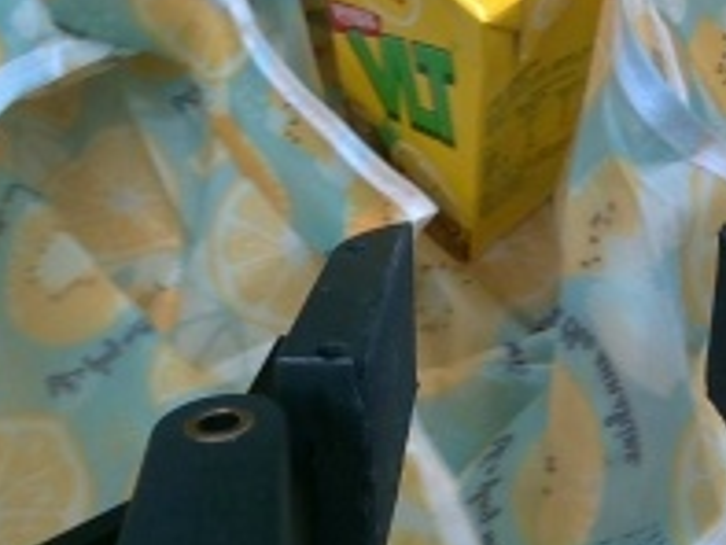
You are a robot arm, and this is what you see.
**Question:** Looking at this photo, what's the depth of the carton at <462, 16>, in m? A rough figure will do.
**Answer:** 0.16 metres.

**Question:** Please tell me the depth of point <256, 266> as seen from the camera. I need it in m. A rough figure will do.
**Answer:** 0.24 metres.

**Question:** Is point <197, 90> at less than 0.1 metres from the camera?
**Answer:** No.

**Question:** How far does point <215, 289> lie from the point of view of this shot, in m? A rough figure will do.
**Answer:** 0.24 metres.

**Question:** What's the z-distance of point <565, 68> from the camera, in m? A rough figure will do.
**Answer:** 0.20 metres.

**Question:** How far off is point <370, 259> from whoever took this picture, in m? A rough figure will do.
**Answer:** 0.10 metres.

**Question:** is point <425, 90> nearer to camera compared to point <506, 325>
**Answer:** Yes.

**Question:** Distance, the carton at <462, 16> to point <425, 90>, in m? A rough figure will do.
**Answer:** 0.03 metres.

